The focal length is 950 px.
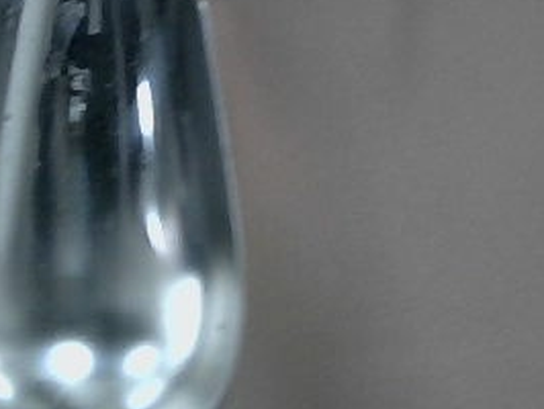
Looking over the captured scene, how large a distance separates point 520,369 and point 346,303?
0.06 metres

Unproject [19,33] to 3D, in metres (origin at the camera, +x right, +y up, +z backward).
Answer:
(-0.073, 0.049, -0.264)

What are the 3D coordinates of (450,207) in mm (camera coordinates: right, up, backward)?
(55, -1, -297)

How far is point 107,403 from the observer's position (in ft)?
0.92

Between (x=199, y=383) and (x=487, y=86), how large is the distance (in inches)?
4.87

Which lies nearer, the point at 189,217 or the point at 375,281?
the point at 189,217

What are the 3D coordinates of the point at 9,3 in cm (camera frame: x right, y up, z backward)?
(-7.6, 5.8, -26.6)

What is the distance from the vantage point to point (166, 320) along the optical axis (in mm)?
280

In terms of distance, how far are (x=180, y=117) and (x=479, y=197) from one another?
0.311 ft

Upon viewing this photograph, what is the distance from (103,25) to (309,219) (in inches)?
3.48

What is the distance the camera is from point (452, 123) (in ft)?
0.95

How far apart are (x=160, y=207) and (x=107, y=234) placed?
0.057ft

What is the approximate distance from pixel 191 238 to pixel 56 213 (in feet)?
0.13

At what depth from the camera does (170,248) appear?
0.28 meters

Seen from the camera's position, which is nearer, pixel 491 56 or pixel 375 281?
pixel 491 56

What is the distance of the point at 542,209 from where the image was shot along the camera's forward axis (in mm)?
297

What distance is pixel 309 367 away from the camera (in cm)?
31.2

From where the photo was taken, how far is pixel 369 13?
11.04 inches

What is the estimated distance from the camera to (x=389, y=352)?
0.31 meters

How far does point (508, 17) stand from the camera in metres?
0.28
